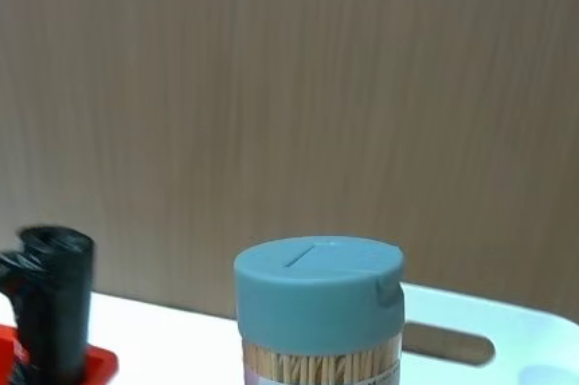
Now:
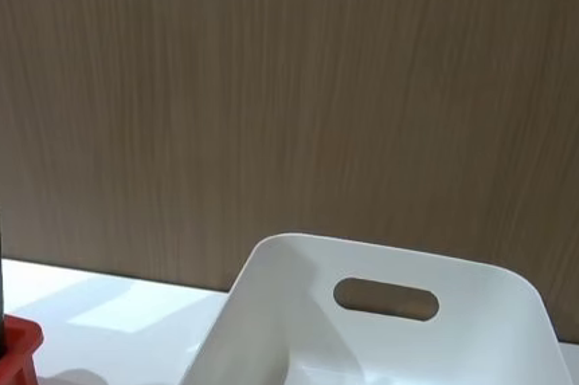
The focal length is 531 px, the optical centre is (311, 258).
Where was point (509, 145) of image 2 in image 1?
[566, 198]
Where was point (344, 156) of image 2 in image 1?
[403, 203]
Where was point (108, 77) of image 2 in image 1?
[184, 123]
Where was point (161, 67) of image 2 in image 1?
[235, 116]
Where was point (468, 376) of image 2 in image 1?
out of view
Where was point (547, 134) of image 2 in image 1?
out of view
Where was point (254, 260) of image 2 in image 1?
hidden
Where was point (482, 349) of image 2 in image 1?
out of view
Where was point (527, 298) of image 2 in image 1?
out of view
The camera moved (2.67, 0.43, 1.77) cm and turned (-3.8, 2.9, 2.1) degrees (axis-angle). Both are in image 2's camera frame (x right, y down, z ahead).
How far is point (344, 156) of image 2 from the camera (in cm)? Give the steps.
Same point in image 1: (403, 203)
Lens distortion: small
With the camera's turn undone = (403, 203) rotated by (3.8, -2.9, -2.1) degrees = (374, 165)
Shift in x = 374 − 344 = 30 px
Pixels from centre = 374 − 311 = 63 px
Depth = (focal length × move right − pixels from centre × move ahead) / shift = (531 × 2.67 − 63 × 1.77) / 30 = (1417.77 − 111.51) / 30 = 1306.26 / 30 = 43.5 cm
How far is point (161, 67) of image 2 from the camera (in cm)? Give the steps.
Same point in image 1: (235, 116)
Lens distortion: small
With the camera's turn undone = (235, 116) rotated by (3.8, -2.9, -2.1) degrees = (200, 80)
Shift in x = 200 − 161 = 39 px
Pixels from centre = 200 − 311 = -111 px
Depth = (focal length × move right − pixels from centre × move ahead) / shift = (531 × 2.67 − (-111) × 1.77) / 39 = (1417.77 − (-196.47)) / 39 = 1614.24 / 39 = 41.4 cm
